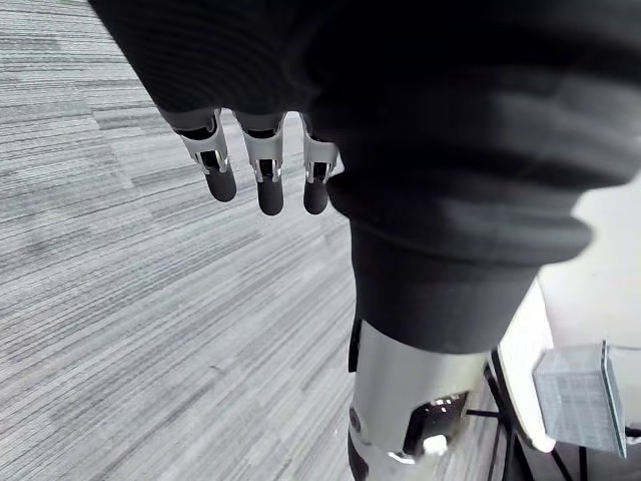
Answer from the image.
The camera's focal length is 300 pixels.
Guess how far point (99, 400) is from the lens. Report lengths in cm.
49.1 centimetres

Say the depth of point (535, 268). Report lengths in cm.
5.5 centimetres

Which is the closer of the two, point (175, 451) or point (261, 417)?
point (175, 451)

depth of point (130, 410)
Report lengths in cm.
51.7 centimetres

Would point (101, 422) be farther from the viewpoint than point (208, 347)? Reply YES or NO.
NO

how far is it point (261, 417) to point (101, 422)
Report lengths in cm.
30.5 centimetres

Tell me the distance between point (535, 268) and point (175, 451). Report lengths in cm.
68.5 centimetres

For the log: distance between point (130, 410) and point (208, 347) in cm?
16.0 centimetres

